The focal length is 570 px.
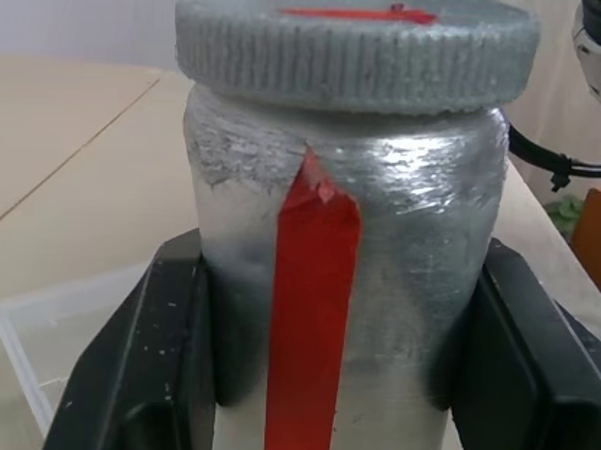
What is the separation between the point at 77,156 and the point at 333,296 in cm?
40.8

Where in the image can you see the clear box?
[68,329]

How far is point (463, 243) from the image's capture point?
2.75 inches

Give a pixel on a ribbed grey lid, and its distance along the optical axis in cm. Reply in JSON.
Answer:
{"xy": [357, 39], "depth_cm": 5.7}

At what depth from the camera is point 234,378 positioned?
0.264 ft

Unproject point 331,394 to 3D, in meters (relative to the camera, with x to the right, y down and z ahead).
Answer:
(0.004, 0.021, 0.070)

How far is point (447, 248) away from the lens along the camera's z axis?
69 millimetres

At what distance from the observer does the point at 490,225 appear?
0.074 m

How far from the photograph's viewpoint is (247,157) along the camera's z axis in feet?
0.214

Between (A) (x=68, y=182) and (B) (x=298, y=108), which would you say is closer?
(B) (x=298, y=108)

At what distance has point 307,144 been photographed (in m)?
0.063

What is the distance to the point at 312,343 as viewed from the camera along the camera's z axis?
2.65 inches

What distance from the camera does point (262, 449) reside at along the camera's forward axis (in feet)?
0.271

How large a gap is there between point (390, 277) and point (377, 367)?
1.3 centimetres

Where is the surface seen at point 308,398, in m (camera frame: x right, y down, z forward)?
(0.001, 0.022, 0.071)

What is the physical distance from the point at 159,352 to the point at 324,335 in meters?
0.019

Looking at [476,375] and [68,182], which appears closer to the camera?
[476,375]

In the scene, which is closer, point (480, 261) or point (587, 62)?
point (480, 261)

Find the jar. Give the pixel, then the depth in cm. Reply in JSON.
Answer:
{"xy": [343, 338], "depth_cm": 6.7}
